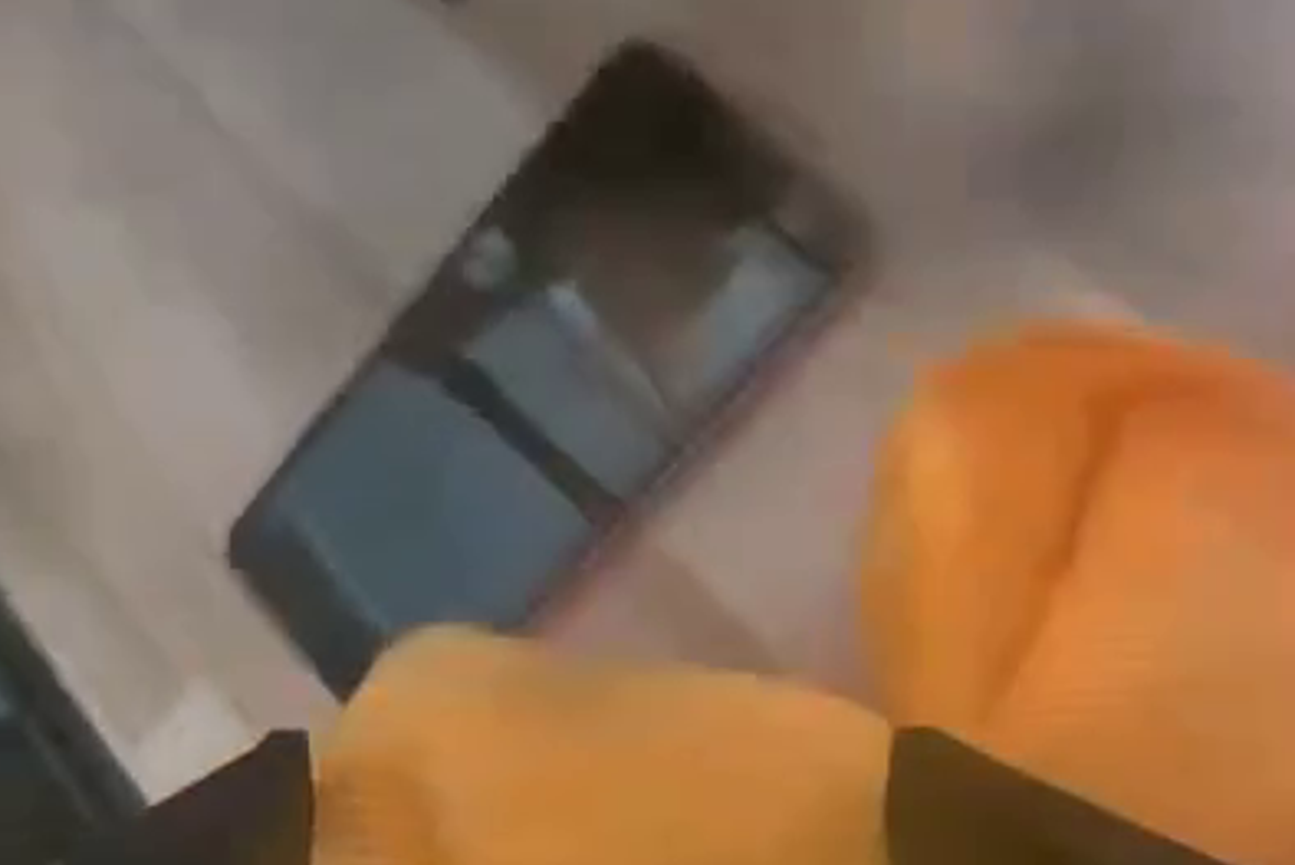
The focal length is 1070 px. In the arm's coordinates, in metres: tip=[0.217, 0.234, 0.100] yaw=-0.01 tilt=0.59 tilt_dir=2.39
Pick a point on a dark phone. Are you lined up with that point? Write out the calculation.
Dark phone: at (659, 254)
Spot straight below the gripper: (805, 697)
Error right in the picture ≈ -0.031 m
Error up in the picture ≈ 0.093 m
Picture right, in the arm's axes = (cos(yaw), sin(yaw)) = (cos(-0.01), sin(-0.01)) = (1.000, -0.010)
Picture up, in the arm's axes = (-sin(yaw), cos(yaw)) = (0.010, 1.000)
Move = error right × picture right + error up × picture up = -0.031 × (1.000, -0.010) + 0.093 × (0.010, 1.000) = (-0.030, 0.093) m
New position = tip + move = (0.217, 0.234) + (-0.030, 0.093) = (0.187, 0.327) m
Distance to move = √((-0.030)² + 0.093²) = 0.098 m
Lined up (within 0.02 m)? 0.098 ≥ 0.02, so no
